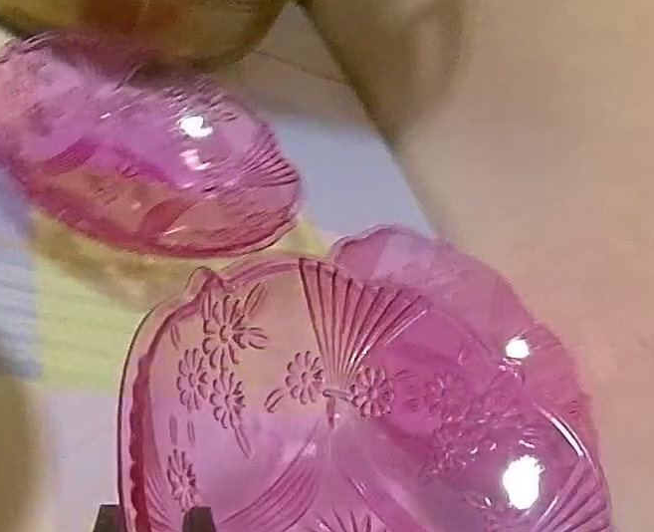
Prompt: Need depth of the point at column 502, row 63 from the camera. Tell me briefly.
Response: Close to 52.5 cm.

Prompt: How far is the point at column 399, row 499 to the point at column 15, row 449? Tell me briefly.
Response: Straight line: 13.9 cm.

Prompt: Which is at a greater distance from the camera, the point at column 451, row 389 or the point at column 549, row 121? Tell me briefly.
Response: The point at column 549, row 121 lies farther out.

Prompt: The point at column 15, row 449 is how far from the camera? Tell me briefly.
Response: 24.8 cm, roughly.

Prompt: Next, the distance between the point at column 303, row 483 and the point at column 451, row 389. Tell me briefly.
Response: 6.2 cm

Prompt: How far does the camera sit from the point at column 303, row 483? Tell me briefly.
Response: It's 21.2 cm away.

